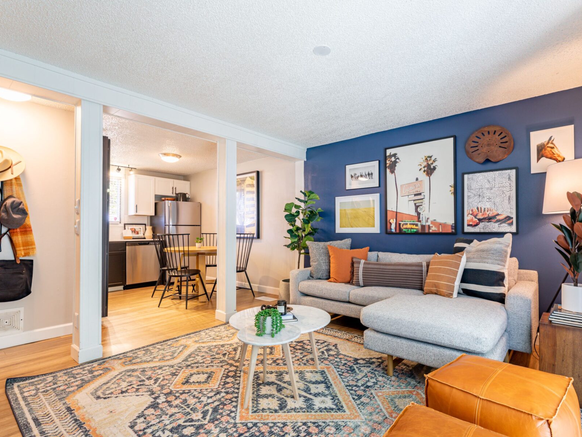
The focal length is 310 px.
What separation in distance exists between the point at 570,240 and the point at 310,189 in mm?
3290

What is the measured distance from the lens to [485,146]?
3.27m

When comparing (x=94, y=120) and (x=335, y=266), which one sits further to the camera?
(x=335, y=266)

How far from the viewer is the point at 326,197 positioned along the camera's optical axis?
4719 millimetres

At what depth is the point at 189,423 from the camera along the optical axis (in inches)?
68.5

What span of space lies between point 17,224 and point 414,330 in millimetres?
3595

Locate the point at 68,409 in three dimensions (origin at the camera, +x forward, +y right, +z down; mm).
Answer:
(1883, -1362, 1164)

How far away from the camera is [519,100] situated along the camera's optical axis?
3098mm

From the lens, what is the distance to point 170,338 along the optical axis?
3.09 meters

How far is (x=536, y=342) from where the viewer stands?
9.62ft

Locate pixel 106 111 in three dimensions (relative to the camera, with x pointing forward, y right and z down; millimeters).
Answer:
(2862, -1715, -995)

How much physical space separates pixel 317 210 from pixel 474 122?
2200 mm

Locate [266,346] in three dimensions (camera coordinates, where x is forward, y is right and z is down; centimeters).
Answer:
(194, -16, 81)

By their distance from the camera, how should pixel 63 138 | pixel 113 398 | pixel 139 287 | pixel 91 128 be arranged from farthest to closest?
1. pixel 139 287
2. pixel 63 138
3. pixel 91 128
4. pixel 113 398

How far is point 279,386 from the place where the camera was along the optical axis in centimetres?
212

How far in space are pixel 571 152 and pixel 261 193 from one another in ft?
13.8

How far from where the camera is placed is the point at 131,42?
84.5 inches

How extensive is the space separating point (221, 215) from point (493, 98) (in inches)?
124

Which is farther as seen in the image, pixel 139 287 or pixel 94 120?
pixel 139 287

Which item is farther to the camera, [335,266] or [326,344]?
[335,266]

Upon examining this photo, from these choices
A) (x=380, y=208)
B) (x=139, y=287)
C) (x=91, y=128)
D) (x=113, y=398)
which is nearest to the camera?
(x=113, y=398)

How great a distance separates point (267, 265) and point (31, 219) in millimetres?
3372

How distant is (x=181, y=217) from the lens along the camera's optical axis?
21.0 ft
